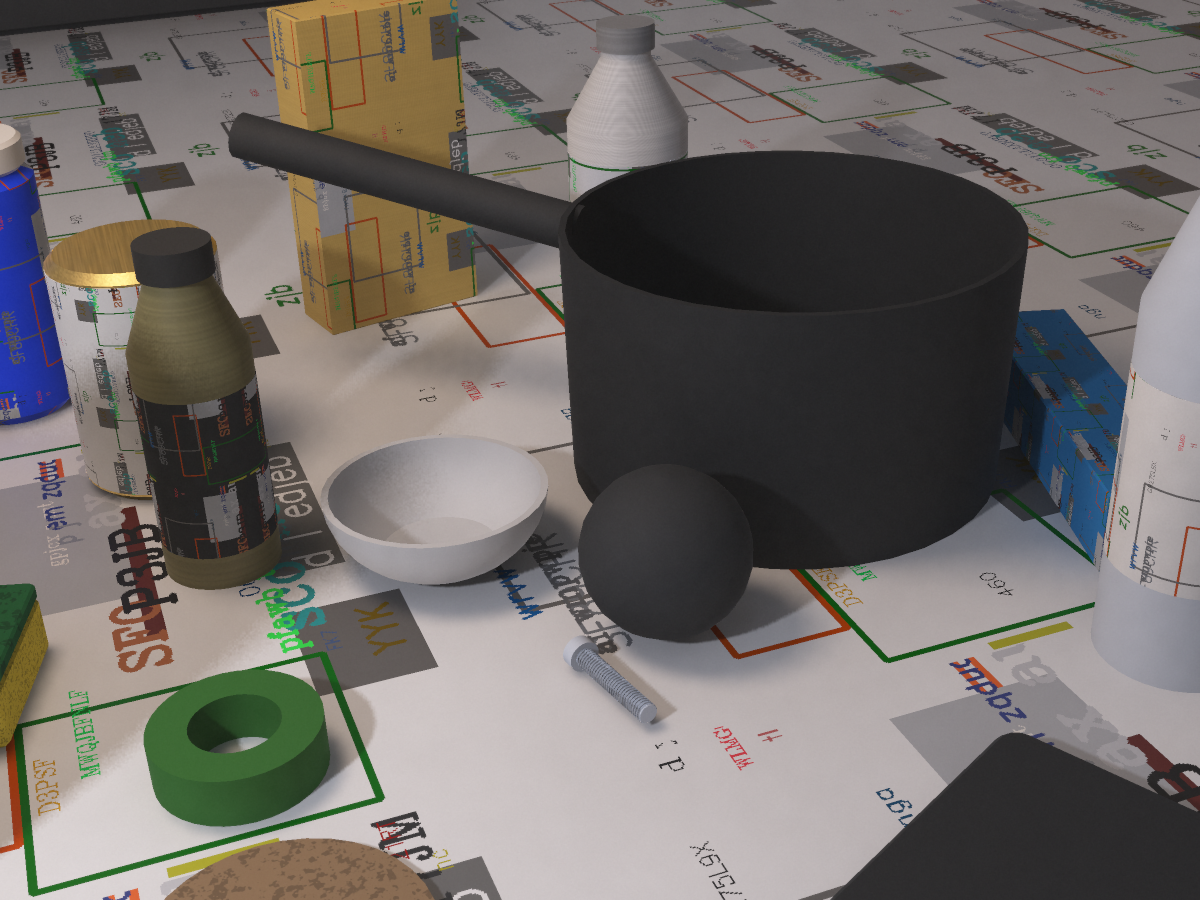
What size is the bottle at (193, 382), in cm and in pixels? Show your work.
Real span ≈ 14.8 cm
Edge pixels: (166, 228), (231, 587)
Span in pixels = √((231 − 166)² + (587 − 228)²) = 365 px
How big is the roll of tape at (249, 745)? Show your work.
Real span ≈ 5.9 cm
Edge pixels: (148, 765), (326, 730)
Span in pixels = √((326 − 148)² + (765 − 730)²) = 181 px
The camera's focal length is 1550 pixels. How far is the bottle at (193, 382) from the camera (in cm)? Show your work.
Depth = focal length × real span / span in pixels = 1550 × 14.8 / 365 = 62.8 cm
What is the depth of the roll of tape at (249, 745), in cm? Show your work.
Depth = focal length × real span / span in pixels = 1550 × 5.9 / 181 = 50.5 cm
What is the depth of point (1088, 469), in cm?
63.6
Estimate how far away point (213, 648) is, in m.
0.602
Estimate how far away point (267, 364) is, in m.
0.829
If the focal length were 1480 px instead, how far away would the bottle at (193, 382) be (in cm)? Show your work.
Depth = focal length × real span / span in pixels = 1480 × 14.8 / 365 = 60.0 cm
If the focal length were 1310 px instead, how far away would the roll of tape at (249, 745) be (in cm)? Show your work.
Depth = focal length × real span / span in pixels = 1310 × 5.9 / 181 = 42.7 cm
